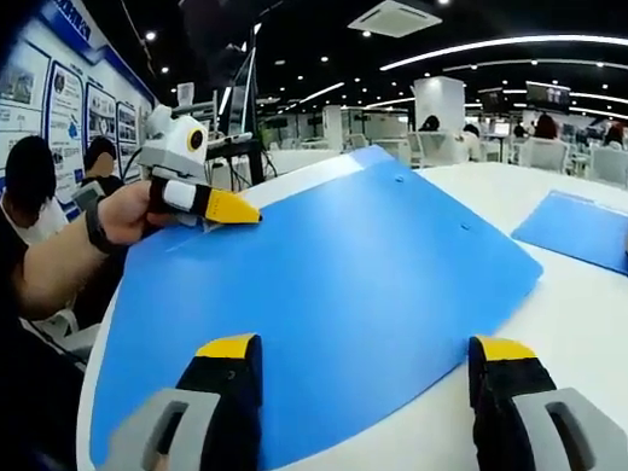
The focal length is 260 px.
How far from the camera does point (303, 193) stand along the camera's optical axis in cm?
25.3

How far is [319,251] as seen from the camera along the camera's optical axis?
7.46 inches

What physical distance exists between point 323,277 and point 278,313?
40 millimetres

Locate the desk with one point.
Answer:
[627, 343]

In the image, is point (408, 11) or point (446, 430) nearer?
point (446, 430)

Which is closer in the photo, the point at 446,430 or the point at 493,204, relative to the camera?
the point at 446,430

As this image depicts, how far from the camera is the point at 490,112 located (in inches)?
100.80

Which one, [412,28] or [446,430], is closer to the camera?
[446,430]

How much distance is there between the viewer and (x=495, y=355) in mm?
73

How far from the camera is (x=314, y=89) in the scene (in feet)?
16.724

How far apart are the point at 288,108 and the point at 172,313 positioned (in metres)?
5.974

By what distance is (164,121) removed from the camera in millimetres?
251

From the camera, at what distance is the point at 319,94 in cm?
513.5

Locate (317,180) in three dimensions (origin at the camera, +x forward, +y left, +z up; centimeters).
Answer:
(26.9, -0.3, 5.8)

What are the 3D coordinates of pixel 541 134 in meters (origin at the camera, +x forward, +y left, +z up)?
(1.661, -2.245, 1.035)

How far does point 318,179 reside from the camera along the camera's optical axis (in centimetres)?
27.0

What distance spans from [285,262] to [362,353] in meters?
0.088

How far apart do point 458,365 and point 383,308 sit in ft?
0.183
